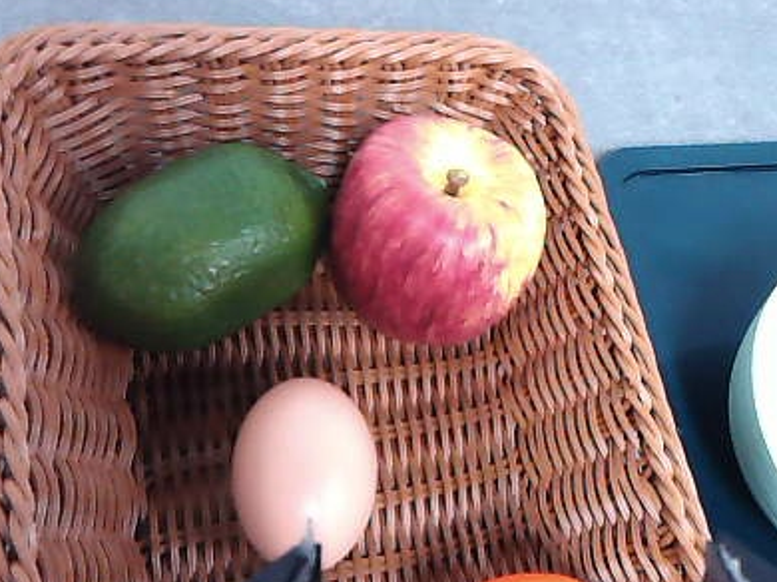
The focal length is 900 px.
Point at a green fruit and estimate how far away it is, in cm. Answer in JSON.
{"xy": [210, 242], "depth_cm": 26.9}
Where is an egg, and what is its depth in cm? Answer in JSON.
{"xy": [303, 461], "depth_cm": 26.9}
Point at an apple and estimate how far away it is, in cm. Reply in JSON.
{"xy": [441, 202], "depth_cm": 27.9}
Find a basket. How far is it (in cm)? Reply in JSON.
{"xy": [528, 449], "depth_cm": 33.0}
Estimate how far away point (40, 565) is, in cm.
22.9
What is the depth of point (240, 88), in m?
0.309
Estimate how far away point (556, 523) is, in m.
0.321
